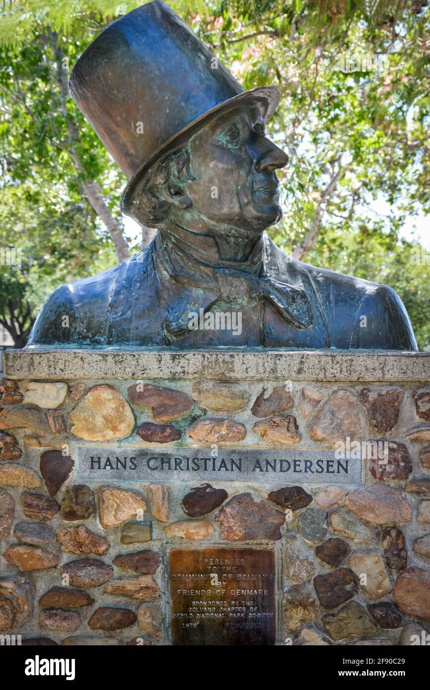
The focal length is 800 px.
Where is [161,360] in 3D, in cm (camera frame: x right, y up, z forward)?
(-24, -7, 352)

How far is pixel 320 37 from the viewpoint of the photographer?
7684 mm

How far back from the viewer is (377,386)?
3.55 m

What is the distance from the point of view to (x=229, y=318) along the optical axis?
3.88 m

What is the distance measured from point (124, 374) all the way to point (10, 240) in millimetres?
14319

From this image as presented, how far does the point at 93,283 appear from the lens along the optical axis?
422 cm

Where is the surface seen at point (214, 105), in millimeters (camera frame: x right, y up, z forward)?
(-1, 1162, 3869)

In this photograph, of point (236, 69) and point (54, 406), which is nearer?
point (54, 406)

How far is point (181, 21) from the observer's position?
4137mm

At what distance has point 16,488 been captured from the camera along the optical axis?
142 inches

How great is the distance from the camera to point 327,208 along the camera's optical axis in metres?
14.0

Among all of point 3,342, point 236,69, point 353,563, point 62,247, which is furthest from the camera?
point 3,342

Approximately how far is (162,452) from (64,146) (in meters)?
7.96

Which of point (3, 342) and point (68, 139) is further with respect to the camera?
point (3, 342)

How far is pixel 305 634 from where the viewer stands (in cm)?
348

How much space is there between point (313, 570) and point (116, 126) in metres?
2.33

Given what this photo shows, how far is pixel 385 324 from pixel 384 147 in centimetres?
936

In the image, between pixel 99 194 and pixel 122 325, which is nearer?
pixel 122 325

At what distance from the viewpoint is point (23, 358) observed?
11.7 feet

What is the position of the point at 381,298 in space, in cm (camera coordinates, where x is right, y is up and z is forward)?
(85, 24, 406)

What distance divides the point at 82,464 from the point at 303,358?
3.59ft

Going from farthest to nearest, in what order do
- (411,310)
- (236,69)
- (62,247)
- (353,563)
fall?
1. (411,310)
2. (62,247)
3. (236,69)
4. (353,563)
